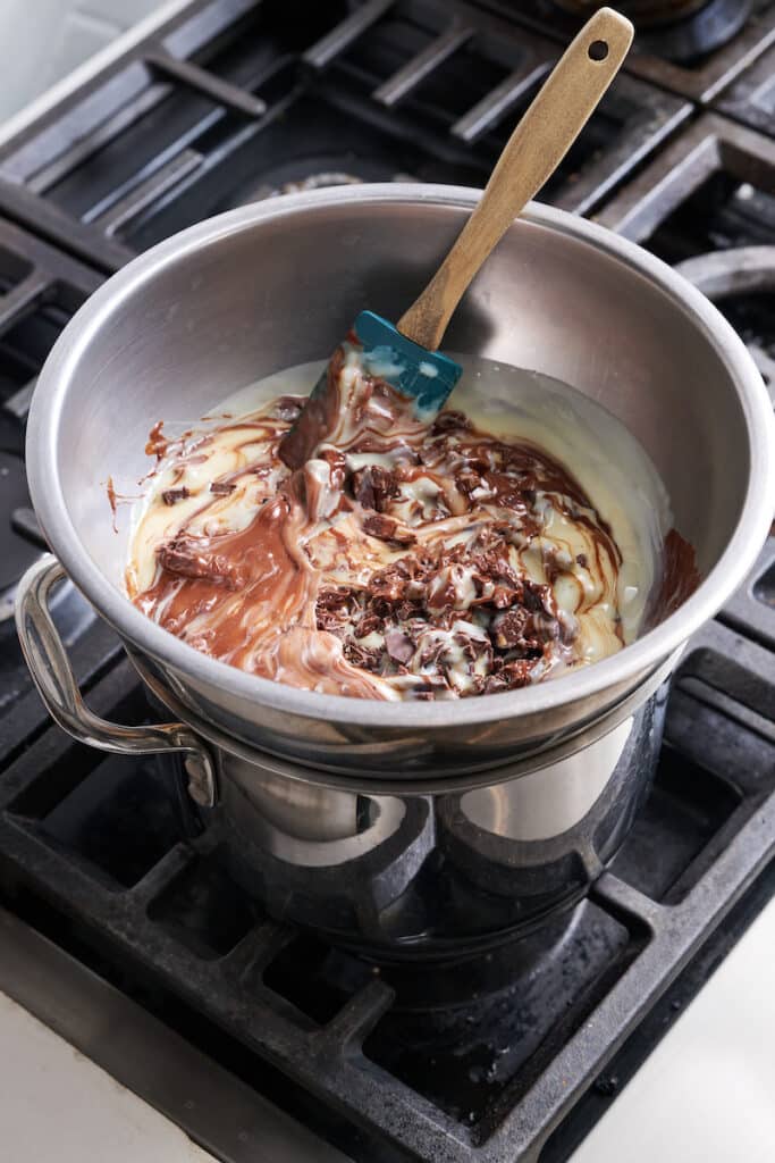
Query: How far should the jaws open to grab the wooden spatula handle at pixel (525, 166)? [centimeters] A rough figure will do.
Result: 2 centimeters.
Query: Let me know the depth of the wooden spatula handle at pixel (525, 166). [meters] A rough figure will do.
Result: 0.78 meters.
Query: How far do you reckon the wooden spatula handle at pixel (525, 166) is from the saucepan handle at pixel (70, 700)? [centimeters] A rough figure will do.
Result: 26 centimeters.
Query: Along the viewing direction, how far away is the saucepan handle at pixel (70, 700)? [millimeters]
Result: 742 millimeters.
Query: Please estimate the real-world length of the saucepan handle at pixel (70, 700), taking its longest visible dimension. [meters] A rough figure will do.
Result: 0.10 meters.
